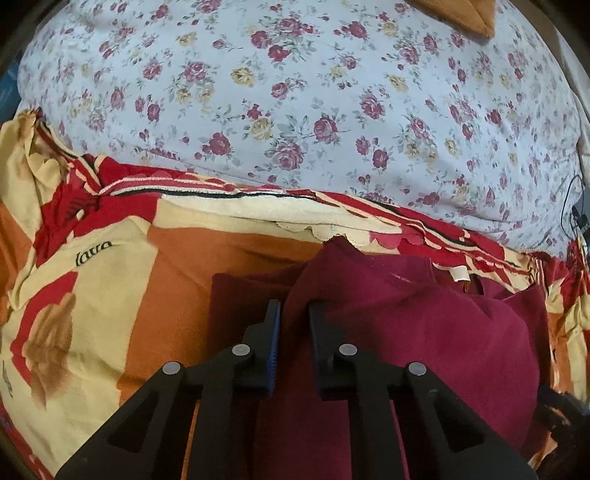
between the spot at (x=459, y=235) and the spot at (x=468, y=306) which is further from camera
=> the spot at (x=459, y=235)
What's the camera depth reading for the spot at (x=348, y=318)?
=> 123 millimeters
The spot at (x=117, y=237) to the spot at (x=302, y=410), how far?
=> 204 millimeters
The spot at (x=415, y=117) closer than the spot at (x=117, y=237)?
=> nope
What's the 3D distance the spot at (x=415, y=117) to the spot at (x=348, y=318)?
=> 237 millimeters
